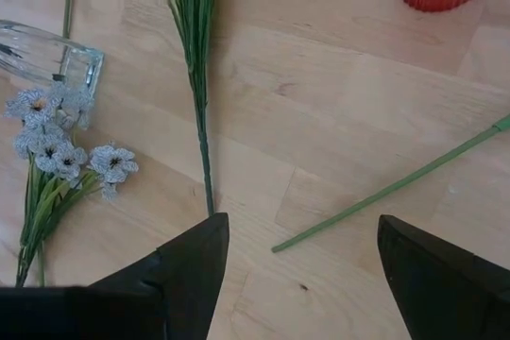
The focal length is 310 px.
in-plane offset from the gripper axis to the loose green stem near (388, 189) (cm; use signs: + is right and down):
(6.5, 2.9)
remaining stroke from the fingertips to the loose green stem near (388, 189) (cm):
9.6
